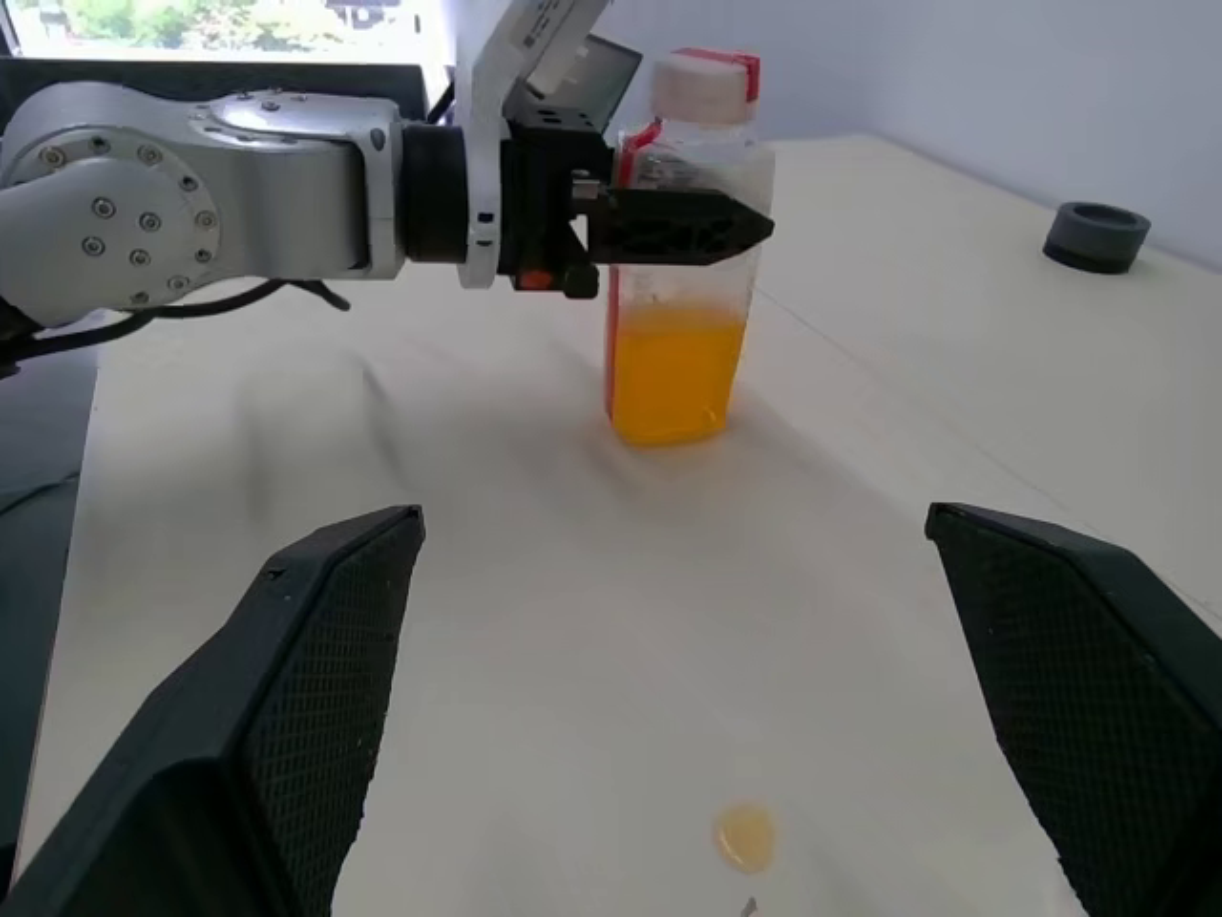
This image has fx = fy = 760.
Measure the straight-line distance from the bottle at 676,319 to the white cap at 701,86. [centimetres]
Looks like 8.8 cm.
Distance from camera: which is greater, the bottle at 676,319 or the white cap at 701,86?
I think the bottle.
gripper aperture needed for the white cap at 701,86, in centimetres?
My estimate is 2.5 cm.
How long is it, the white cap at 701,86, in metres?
About 0.039 m, I think.
